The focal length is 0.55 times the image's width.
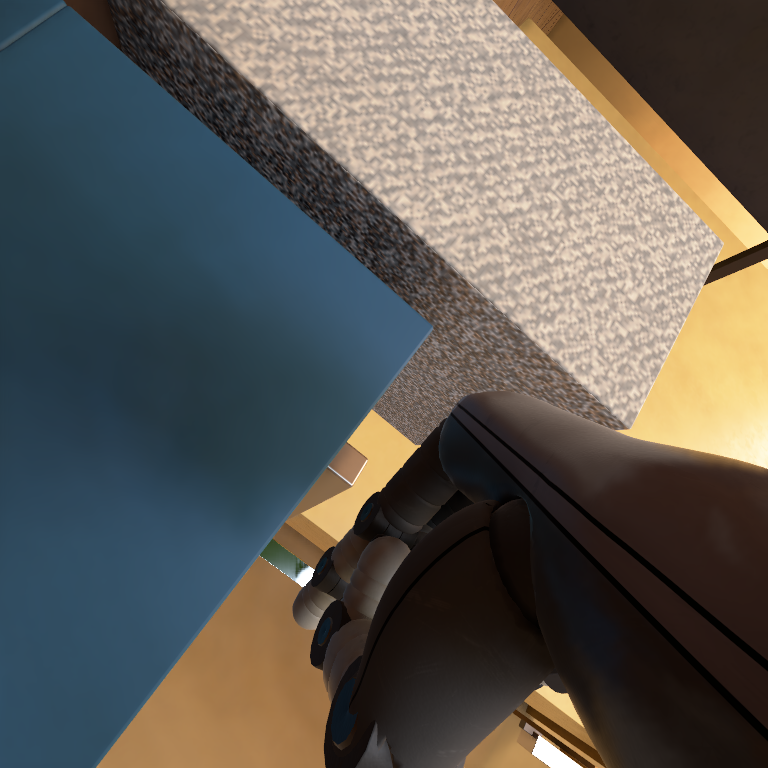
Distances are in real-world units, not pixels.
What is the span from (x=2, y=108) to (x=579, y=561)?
0.898 feet

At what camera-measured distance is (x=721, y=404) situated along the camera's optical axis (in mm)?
1495

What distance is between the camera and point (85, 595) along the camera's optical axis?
0.587 ft

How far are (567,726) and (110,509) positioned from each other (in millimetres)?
1776

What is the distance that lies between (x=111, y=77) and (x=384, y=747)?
0.274 meters

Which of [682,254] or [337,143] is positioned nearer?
[337,143]

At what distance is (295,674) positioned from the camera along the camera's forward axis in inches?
62.59

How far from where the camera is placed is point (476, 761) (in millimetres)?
1749

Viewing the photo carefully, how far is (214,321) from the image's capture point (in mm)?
205

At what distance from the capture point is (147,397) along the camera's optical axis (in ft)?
0.635

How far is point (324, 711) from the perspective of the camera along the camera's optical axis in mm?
1596

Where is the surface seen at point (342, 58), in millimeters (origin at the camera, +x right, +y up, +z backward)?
(-24, 187, -253)

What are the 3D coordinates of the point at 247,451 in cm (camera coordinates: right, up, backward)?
(-6.3, -3.1, -20.2)

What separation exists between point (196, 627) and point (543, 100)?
1.204 ft

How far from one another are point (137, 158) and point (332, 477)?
0.589 ft

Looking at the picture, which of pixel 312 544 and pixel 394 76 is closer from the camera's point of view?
pixel 394 76

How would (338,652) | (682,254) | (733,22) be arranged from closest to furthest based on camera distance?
(338,652) → (682,254) → (733,22)

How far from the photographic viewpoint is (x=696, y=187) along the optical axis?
9.617ft

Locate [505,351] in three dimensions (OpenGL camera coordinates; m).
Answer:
(0.080, 0.021, -0.290)

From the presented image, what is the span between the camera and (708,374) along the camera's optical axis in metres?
1.506

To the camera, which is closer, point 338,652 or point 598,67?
point 338,652

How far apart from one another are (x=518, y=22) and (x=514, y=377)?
174.6 cm

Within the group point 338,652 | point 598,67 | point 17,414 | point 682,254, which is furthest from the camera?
point 598,67
